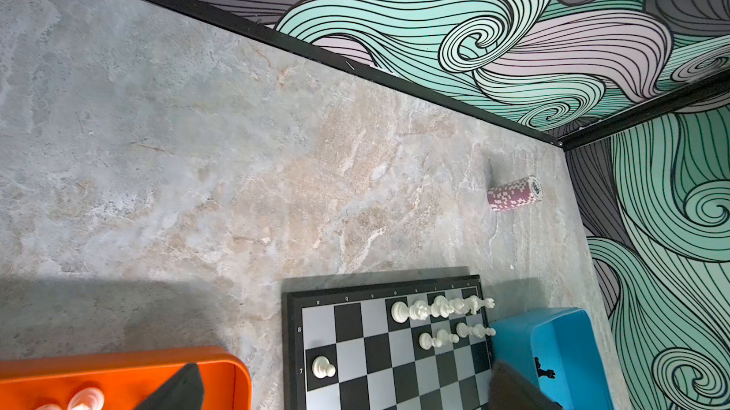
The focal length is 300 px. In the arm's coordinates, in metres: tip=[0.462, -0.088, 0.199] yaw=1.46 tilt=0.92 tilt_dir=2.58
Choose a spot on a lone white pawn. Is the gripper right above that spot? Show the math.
Lone white pawn: pixel (323, 367)
Going straight down, the gripper lands at: (228, 339)
Offset right in the picture ≈ 0.077 m
Offset up in the picture ≈ -0.023 m
Picture right, in the arm's axes = (cos(yaw), sin(yaw)) = (cos(1.46), sin(1.46)) = (0.111, 0.994)
Picture up, in the arm's axes = (-sin(yaw), cos(yaw)) = (-0.994, 0.111)
Move = offset right × picture right + offset up × picture up = 0.077 × (0.111, 0.994) + (-0.023) × (-0.994, 0.111) = (0.031, 0.074) m
Target = tip + move = (0.462, -0.088) + (0.031, 0.074) = (0.493, -0.014) m
Length of the move = √(0.031² + 0.074²) = 0.080 m
Lined up (within 0.02 m)? 0.080 ≥ 0.02, so no
